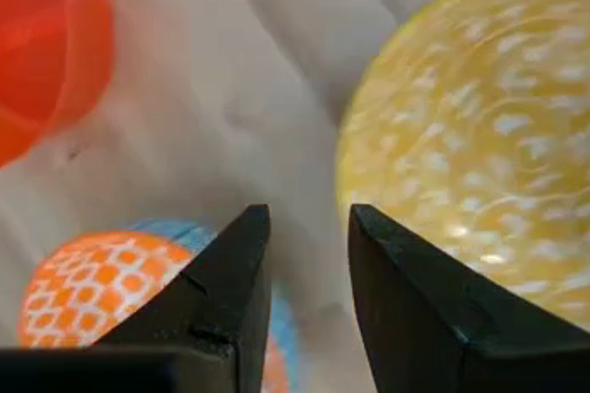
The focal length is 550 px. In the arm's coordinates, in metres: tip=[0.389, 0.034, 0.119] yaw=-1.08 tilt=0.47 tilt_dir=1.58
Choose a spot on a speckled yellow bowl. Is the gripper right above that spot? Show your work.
Speckled yellow bowl: at (541, 144)
Going straight down, the gripper lands at: (418, 155)
Error right in the picture ≈ 0.043 m
Error up in the picture ≈ 0.008 m
Picture right, in the arm's axes = (cos(yaw), sin(yaw)) = (cos(-1.08), sin(-1.08)) = (0.471, -0.882)
Picture up, in the arm's axes = (-sin(yaw), cos(yaw)) = (0.882, 0.471)
Move = error right × picture right + error up × picture up = 0.043 × (0.471, -0.882) + 0.008 × (0.882, 0.471) = (0.027, -0.034) m
Goal = tip + move = (0.389, 0.034) + (0.027, -0.034) = (0.416, 0.000) m
Distance to move = √(0.027² + (-0.034)²) = 0.043 m
Lined up (within 0.02 m)? 0.043 ≥ 0.02, so no
